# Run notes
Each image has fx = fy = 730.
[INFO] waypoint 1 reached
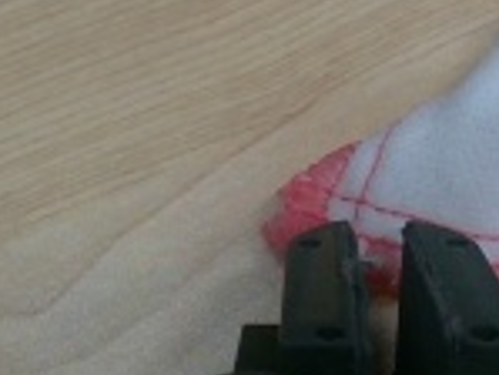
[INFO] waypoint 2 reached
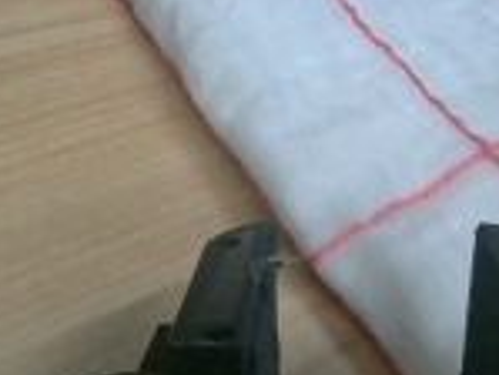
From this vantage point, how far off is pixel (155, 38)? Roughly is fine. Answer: Approx. 16cm.
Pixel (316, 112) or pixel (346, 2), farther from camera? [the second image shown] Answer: Pixel (346, 2).
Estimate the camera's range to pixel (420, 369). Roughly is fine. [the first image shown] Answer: Approx. 8cm.
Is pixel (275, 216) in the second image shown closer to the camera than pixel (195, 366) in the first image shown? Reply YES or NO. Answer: NO.
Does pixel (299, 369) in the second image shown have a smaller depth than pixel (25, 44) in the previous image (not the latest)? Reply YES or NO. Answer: YES.
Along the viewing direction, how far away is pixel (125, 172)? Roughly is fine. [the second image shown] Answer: Approx. 14cm.
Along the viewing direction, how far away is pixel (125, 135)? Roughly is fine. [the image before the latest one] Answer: Approx. 14cm.
